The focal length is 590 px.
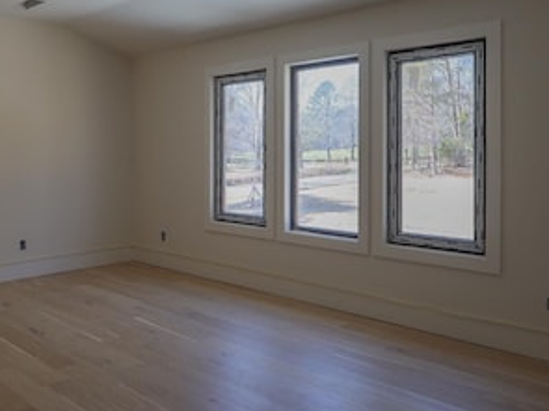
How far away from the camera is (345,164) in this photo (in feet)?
16.7

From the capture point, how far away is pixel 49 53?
19.0 ft

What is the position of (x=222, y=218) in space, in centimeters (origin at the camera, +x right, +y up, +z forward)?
(-55, -12, 601)

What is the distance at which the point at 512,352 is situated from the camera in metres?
4.18

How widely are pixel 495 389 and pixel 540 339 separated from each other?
2.36 feet

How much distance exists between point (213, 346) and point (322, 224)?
1.72m

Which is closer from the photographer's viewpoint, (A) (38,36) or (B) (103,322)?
(B) (103,322)

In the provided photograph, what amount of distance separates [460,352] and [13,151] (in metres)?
4.31

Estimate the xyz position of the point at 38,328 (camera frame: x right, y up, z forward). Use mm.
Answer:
(-1735, -900, 4158)

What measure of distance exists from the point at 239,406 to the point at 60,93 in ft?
13.5

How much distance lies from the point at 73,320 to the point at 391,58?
3158 mm

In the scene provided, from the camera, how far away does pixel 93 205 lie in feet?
20.9

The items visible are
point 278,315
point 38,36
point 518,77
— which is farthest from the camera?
point 38,36

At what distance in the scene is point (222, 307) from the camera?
16.3 ft

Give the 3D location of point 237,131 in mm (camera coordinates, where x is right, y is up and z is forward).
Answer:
(-394, 757, 5896)

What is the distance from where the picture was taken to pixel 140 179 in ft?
22.0

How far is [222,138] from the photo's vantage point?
6020mm

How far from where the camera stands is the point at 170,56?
6234 mm

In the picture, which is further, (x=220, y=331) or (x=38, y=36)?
(x=38, y=36)

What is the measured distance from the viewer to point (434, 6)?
435cm

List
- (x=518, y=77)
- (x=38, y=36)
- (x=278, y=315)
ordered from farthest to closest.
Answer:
(x=38, y=36)
(x=278, y=315)
(x=518, y=77)

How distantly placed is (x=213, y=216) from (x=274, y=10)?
85.9 inches

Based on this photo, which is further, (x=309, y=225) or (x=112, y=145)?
(x=112, y=145)
